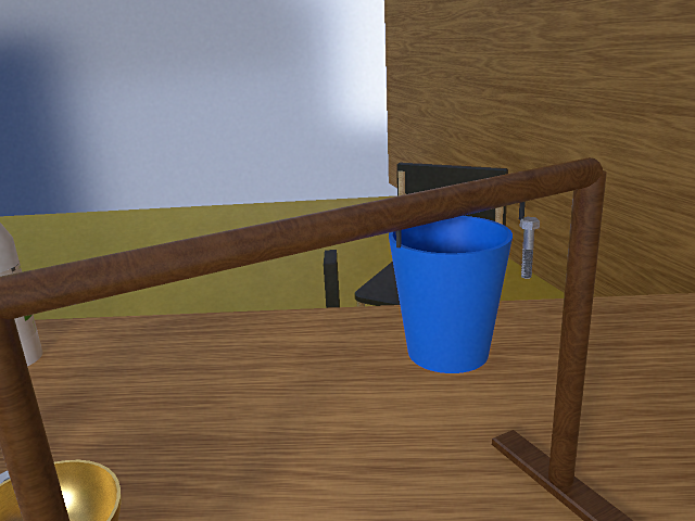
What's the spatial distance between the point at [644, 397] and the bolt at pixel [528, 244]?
about 38.4cm
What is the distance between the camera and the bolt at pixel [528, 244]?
about 45.0cm
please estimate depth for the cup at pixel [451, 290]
about 39.4cm
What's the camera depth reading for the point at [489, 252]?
about 38.5cm
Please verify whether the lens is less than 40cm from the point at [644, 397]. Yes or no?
no
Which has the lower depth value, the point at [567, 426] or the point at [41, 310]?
the point at [41, 310]
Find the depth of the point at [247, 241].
about 33.6cm
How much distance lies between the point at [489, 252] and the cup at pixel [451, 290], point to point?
about 3.5cm
